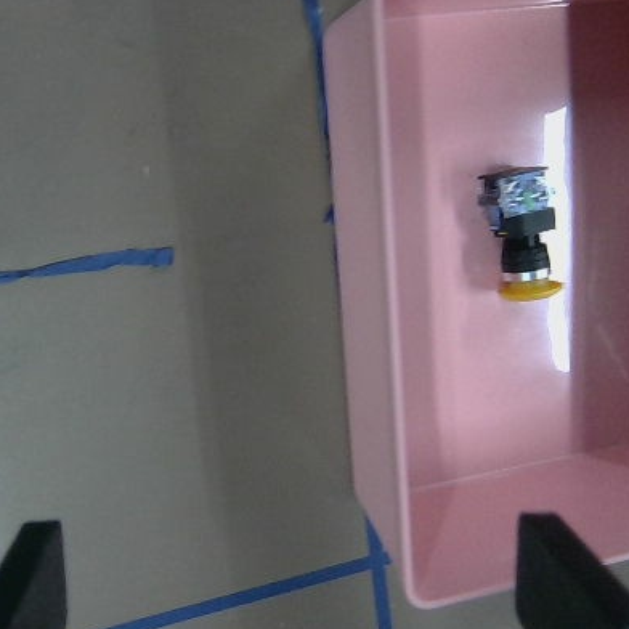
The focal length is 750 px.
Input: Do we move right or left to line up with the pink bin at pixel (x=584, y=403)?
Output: right
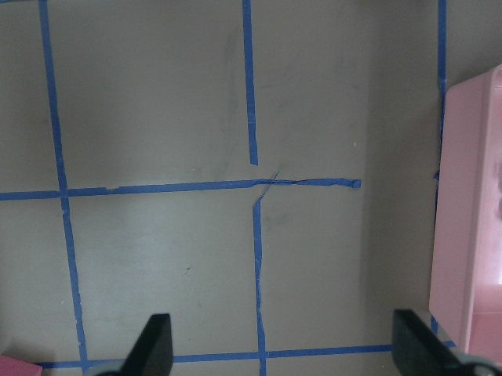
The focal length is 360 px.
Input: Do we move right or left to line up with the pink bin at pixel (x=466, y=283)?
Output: right
